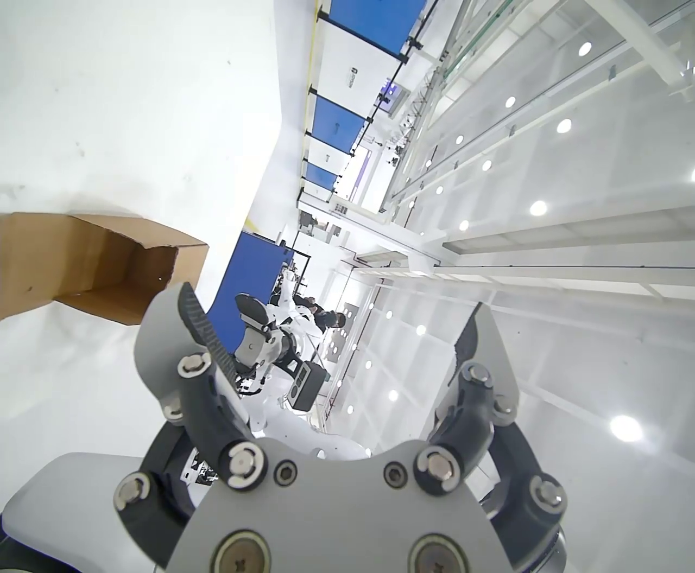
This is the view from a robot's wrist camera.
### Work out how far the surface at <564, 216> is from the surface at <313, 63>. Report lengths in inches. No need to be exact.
I'd say 239 in.

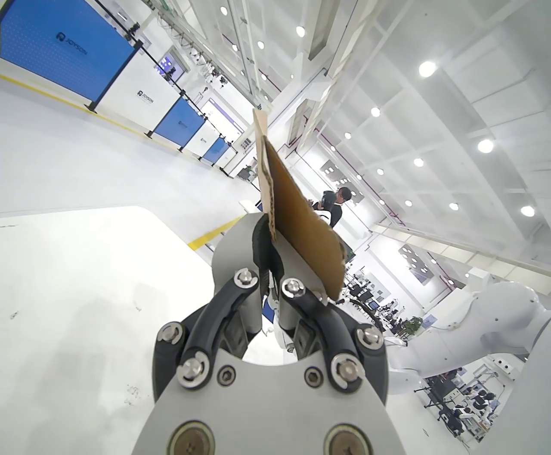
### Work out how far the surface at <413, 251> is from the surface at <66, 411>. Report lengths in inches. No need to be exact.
I'd say 333 in.

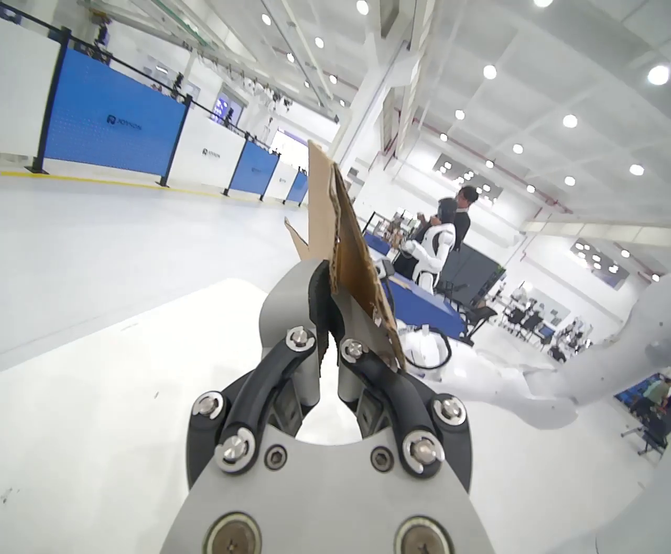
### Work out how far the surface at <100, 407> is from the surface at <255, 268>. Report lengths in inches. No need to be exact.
I'd say 93 in.

